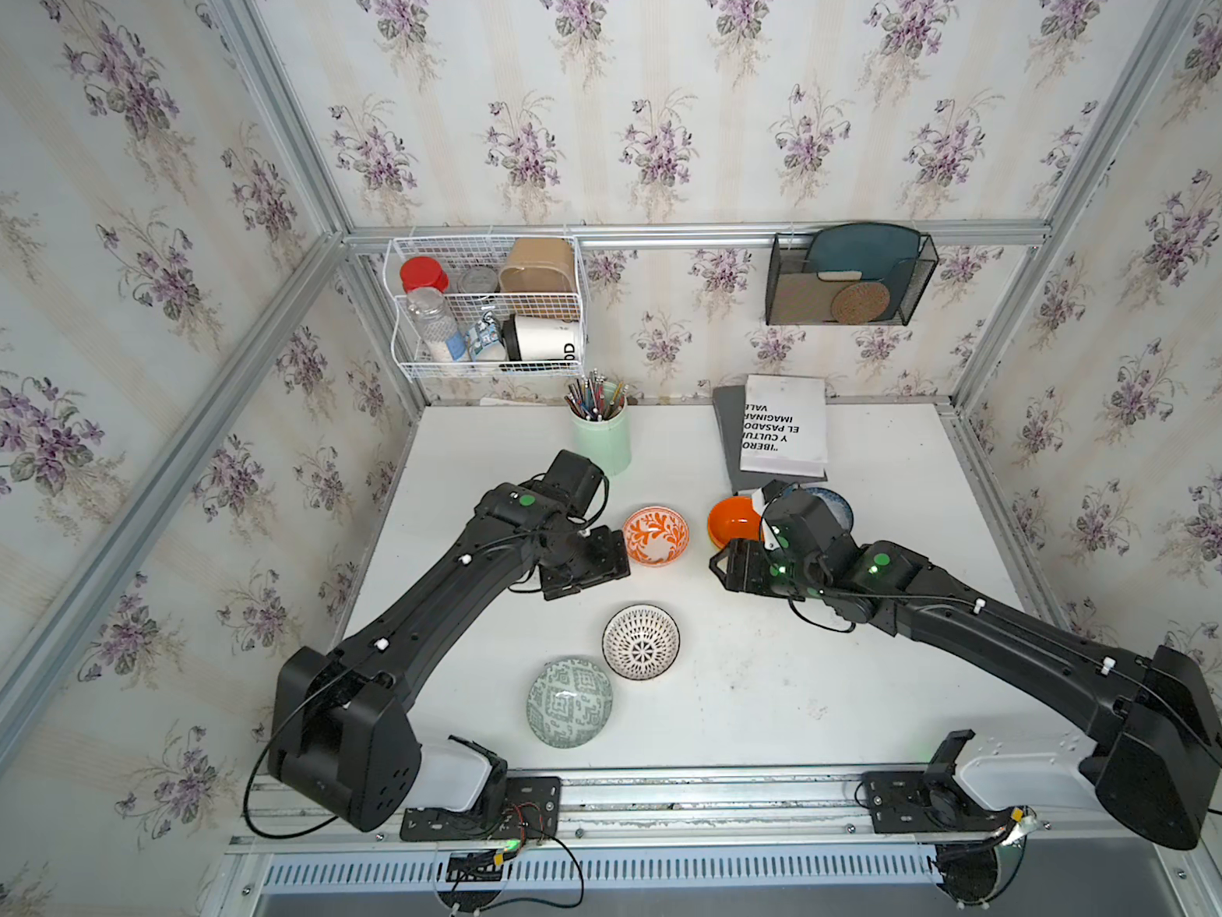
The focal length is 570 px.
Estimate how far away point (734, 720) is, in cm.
82.7
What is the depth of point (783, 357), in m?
1.195
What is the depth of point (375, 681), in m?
0.416
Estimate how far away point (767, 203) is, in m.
0.957
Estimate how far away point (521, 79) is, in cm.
81.3
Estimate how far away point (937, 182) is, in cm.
93.1
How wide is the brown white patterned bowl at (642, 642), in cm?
11.4
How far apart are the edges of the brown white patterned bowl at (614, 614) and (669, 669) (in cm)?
11.6
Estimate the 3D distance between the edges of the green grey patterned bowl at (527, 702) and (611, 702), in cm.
11.8
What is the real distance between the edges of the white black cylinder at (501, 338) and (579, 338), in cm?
12.3
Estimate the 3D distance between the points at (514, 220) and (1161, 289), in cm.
98.0
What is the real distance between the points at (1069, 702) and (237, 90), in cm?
116.2
